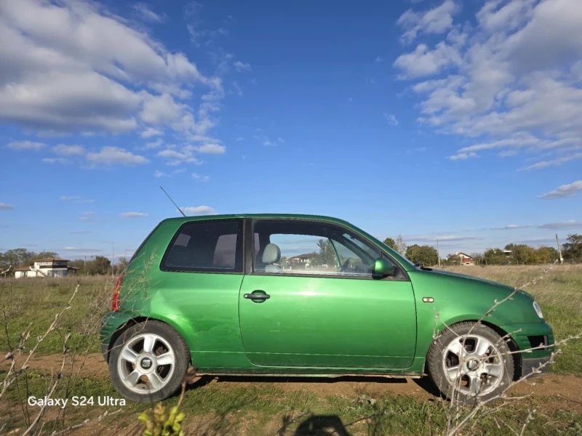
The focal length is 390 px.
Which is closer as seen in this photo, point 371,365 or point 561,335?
point 371,365

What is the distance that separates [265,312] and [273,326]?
152mm

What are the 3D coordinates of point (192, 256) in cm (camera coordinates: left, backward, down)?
(102, -408, 39)

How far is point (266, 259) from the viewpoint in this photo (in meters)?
3.98

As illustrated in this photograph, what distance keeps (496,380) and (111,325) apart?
363 centimetres

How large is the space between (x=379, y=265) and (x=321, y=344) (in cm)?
90

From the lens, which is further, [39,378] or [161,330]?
[39,378]

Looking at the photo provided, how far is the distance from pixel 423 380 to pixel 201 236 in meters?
2.88

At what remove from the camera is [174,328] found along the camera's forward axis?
12.4ft

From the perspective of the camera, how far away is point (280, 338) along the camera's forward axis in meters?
3.67

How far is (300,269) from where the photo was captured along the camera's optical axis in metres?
3.92

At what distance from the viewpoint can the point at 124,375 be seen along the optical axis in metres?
3.73

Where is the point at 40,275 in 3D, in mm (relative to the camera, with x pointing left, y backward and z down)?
(1611, -2539, 372)

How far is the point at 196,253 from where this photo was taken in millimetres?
4090

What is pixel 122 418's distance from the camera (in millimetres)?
3346

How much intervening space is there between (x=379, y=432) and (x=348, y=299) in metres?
1.11

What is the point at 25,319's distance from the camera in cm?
905

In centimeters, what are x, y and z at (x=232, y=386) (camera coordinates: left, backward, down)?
(62, -418, 178)

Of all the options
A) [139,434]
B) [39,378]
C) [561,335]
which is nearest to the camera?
[139,434]

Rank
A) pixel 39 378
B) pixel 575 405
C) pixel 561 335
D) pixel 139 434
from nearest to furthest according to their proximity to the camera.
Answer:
pixel 139 434, pixel 575 405, pixel 39 378, pixel 561 335

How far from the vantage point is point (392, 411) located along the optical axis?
334cm

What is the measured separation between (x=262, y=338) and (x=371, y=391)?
1.25m
